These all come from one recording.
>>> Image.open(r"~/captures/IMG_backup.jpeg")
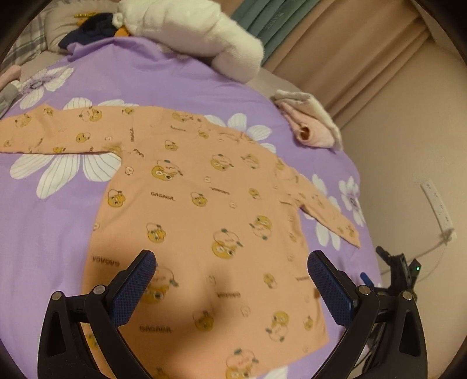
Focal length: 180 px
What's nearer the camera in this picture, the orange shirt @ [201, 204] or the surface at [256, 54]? The orange shirt @ [201, 204]
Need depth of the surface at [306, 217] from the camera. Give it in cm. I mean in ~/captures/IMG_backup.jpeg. 39.1cm
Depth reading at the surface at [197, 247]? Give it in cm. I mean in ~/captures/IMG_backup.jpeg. 21.9cm
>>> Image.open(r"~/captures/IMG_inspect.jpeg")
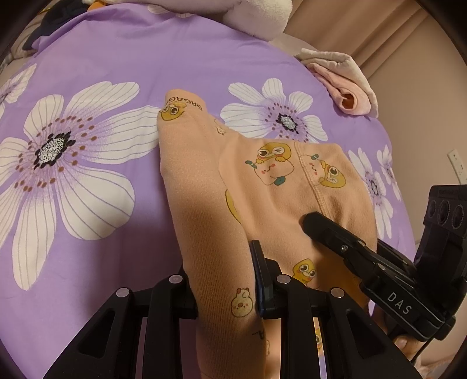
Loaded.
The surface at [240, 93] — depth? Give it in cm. 26.0cm
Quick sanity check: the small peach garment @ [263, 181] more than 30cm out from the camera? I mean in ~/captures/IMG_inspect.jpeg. No
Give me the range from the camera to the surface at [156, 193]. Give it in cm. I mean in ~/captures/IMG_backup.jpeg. 22.7cm
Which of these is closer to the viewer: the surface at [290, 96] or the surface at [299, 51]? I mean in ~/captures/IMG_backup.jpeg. The surface at [290, 96]
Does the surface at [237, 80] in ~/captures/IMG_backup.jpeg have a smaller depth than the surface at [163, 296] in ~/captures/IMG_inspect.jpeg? No
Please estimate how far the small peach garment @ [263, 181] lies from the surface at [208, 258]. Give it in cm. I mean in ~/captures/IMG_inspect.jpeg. 8.5cm
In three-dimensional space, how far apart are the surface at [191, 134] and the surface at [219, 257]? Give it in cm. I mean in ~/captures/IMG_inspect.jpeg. 7.4cm
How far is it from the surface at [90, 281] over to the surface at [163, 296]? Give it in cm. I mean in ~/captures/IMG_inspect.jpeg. 7.7cm
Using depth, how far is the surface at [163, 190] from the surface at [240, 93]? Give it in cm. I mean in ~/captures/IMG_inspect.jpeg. 21.9cm
